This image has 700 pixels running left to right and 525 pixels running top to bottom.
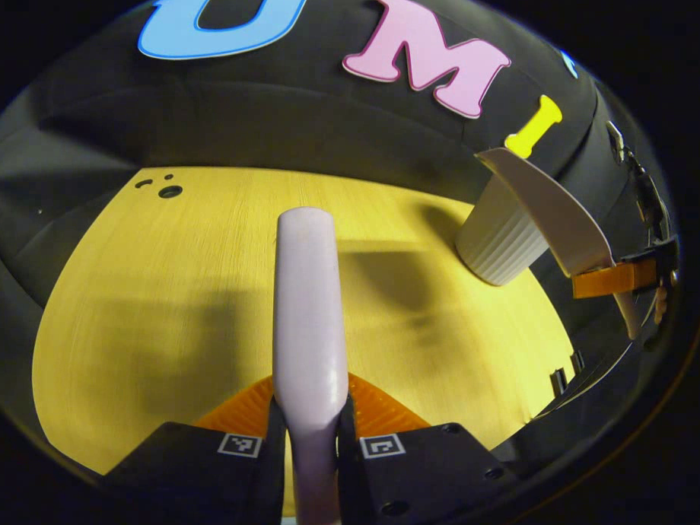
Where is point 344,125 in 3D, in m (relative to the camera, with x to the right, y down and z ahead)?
(0.001, -0.325, 0.439)

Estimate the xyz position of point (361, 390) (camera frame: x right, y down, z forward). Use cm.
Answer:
(0.9, 7.6, 11.2)

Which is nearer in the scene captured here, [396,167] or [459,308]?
[459,308]

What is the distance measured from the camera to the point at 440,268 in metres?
0.462

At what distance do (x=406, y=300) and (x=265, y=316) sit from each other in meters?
0.216

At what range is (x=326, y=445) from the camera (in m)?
0.082

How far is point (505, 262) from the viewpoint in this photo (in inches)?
17.14

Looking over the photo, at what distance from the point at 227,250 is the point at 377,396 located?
1.028ft

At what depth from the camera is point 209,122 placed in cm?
35.8

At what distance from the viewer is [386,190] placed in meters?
0.623

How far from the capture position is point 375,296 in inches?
14.17

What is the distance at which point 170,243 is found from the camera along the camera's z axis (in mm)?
301

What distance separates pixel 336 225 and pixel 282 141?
0.815ft

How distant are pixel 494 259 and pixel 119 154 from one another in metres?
0.911

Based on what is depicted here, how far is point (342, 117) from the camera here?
41.8 centimetres

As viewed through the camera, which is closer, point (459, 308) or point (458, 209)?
point (459, 308)

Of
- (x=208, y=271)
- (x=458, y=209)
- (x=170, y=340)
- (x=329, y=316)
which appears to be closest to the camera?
(x=329, y=316)

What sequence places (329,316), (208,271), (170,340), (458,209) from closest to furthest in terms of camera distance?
1. (329,316)
2. (170,340)
3. (208,271)
4. (458,209)

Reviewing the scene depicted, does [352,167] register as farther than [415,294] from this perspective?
Yes

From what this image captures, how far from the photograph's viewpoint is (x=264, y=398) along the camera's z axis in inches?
3.82

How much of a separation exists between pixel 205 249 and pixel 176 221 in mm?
100

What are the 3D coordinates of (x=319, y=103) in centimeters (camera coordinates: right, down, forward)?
(-4.3, -35.3, 37.6)

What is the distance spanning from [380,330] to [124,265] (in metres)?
0.392
